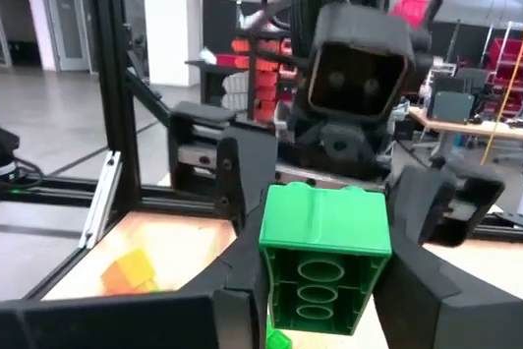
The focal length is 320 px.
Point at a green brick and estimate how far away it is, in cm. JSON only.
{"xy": [322, 259], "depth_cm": 7.8}
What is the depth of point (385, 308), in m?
0.085
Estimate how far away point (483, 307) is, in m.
0.050
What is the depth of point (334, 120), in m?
0.182
